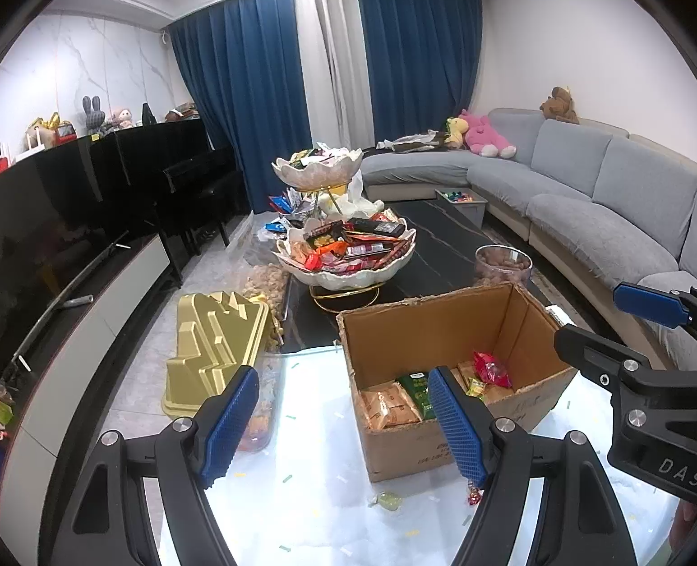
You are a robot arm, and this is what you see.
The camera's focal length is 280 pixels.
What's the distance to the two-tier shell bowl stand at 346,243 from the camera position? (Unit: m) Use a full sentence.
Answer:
From where the picture was taken, the two-tier shell bowl stand at 346,243 is about 0.51 meters away.
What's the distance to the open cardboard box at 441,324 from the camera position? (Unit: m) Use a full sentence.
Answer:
From where the picture was taken, the open cardboard box at 441,324 is about 0.33 meters away.
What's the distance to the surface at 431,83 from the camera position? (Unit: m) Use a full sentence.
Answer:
From where the picture was taken, the surface at 431,83 is about 2.04 meters away.
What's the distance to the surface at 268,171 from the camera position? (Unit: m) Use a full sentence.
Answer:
From where the picture was taken, the surface at 268,171 is about 2.33 meters away.
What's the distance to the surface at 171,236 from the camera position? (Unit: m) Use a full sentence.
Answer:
From where the picture was taken, the surface at 171,236 is about 1.59 meters away.
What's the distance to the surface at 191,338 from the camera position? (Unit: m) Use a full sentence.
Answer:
From where the picture was taken, the surface at 191,338 is about 0.27 meters away.
